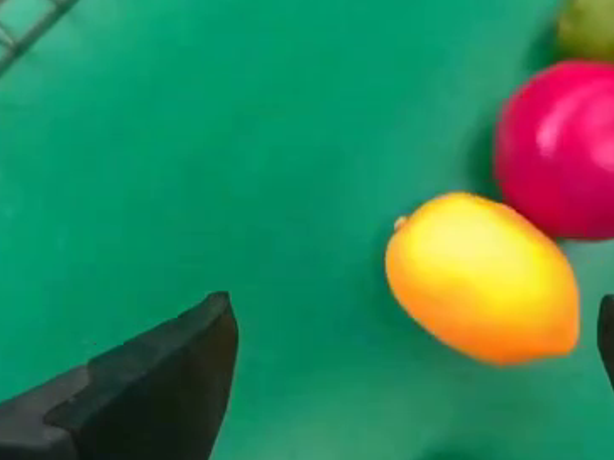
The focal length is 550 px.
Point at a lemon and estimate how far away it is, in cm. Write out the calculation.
Position in the image: (482, 278)
Endpoints: (403, 218), (572, 350)
Size in the image = sqrt((572 - 403)^2 + (350 - 218)^2) = 214 px
Actual size ≈ 7.5 cm
Distance = focal length * actual size / size in the image = 550 * 7.5 / 214 = 19.3 cm
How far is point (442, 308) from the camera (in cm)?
18.7
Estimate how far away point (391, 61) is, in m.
0.239
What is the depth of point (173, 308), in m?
0.233
